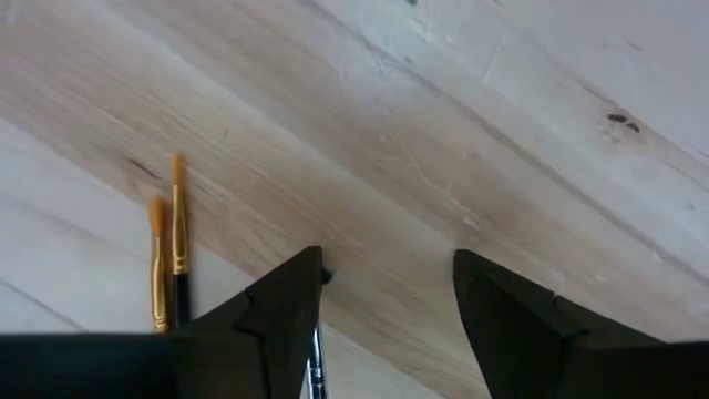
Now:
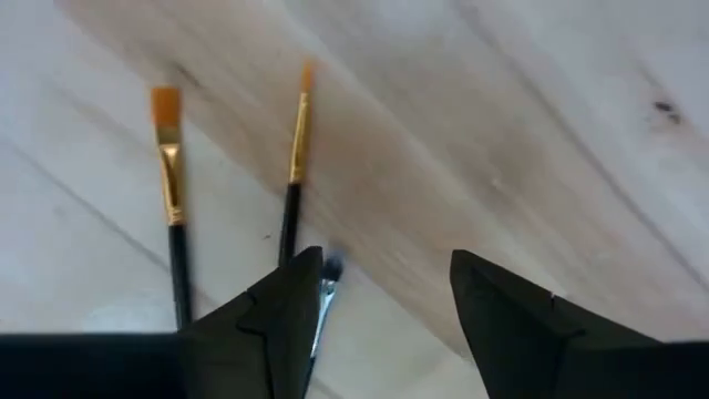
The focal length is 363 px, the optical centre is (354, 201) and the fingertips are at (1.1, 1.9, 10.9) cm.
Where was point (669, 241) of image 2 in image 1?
[665, 249]
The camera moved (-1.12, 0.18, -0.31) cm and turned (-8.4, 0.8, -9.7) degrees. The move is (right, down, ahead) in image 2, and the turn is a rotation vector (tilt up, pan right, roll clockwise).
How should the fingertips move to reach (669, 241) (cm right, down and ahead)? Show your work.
Match in image 1: (665, 249)
Lens distortion: small
Corrected for the turn = (665, 249) rotated by (8.4, -0.8, 9.7) degrees = (643, 245)
Disparity in x = 643 - 669 = -26 px
Pixels from centre = 643 - 354 = 289 px
Depth = (focal length × move right - pixels from centre × move ahead) / disparity = (363 × (-1.12) - 289 × (-0.31)) / (-26) = (-406.56 - (-89.59)) / (-26) = -316.97 / (-26) = 12.2 cm
Right of the camera = (x - centre x) × depth / focal length = (669 - 354) × 12.2 / 363 = 10.6 cm
Down from the camera = (y - centre y) × depth / focal length = (241 - 201) × 12.2 / 363 = 1.3 cm
From the fingertips = (right, down, depth) - fingertips = (10.6, 1.3, 12.2) - (1.1, 1.9, 10.9) = (9.5, -0.6, 1.3) cm
If I closed now, would that point be between the fingertips? no
